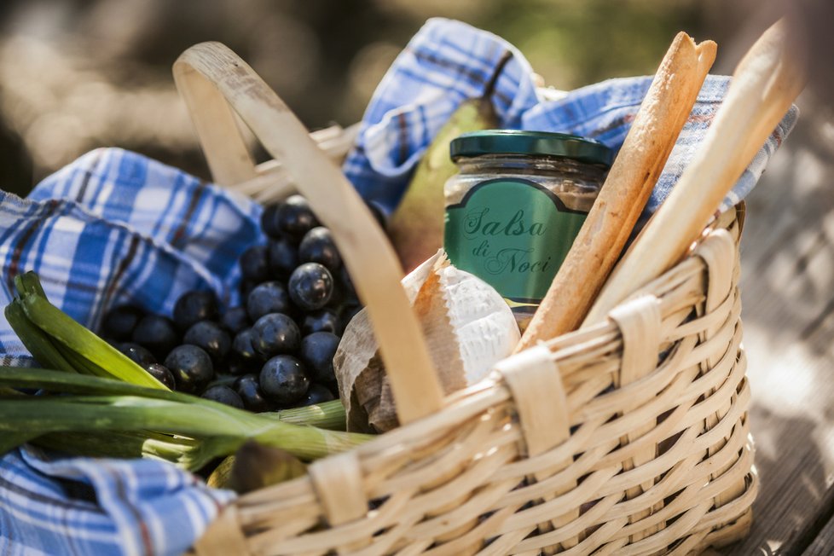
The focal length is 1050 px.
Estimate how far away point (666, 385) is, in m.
0.359
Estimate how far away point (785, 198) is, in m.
0.567
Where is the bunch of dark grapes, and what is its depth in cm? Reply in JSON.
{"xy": [257, 328], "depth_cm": 47.8}
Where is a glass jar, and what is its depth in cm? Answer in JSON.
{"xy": [520, 208], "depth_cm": 42.6}
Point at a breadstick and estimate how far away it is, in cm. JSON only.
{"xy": [623, 188], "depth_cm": 40.4}
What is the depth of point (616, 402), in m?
0.347
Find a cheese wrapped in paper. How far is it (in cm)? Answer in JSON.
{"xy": [448, 337], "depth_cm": 39.8}
